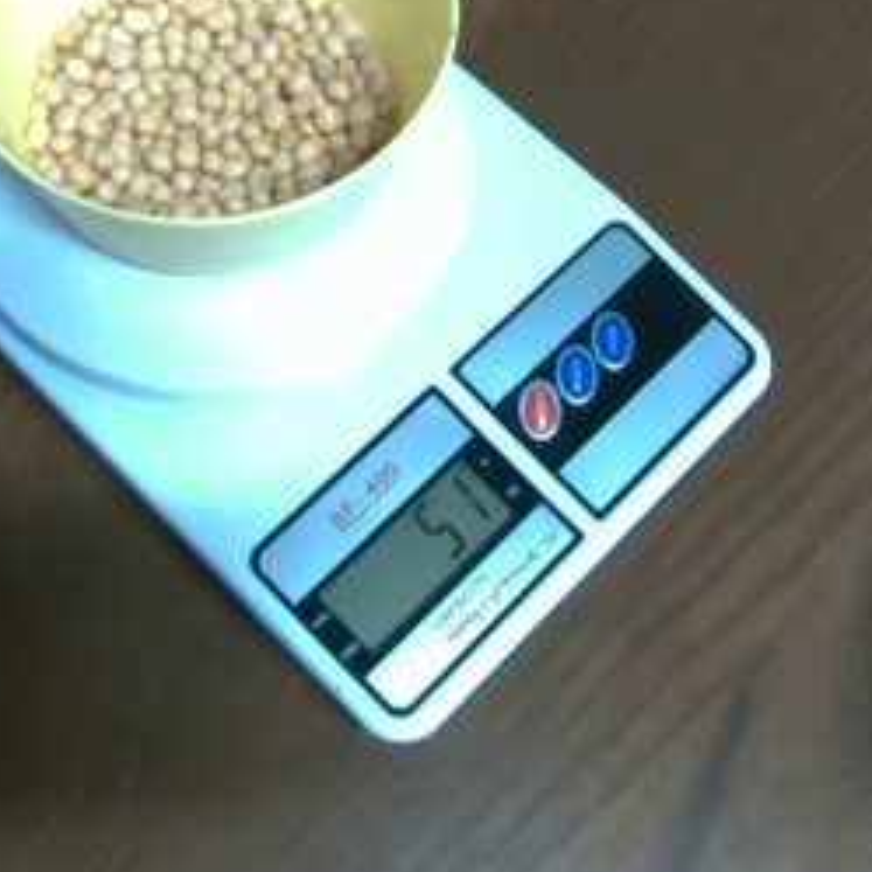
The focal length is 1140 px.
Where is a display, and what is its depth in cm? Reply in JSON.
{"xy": [457, 516], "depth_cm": 28.8}
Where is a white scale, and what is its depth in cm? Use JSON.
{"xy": [400, 411], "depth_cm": 29.3}
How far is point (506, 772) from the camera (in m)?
0.28
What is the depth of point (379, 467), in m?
0.29
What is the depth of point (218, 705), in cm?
28.9
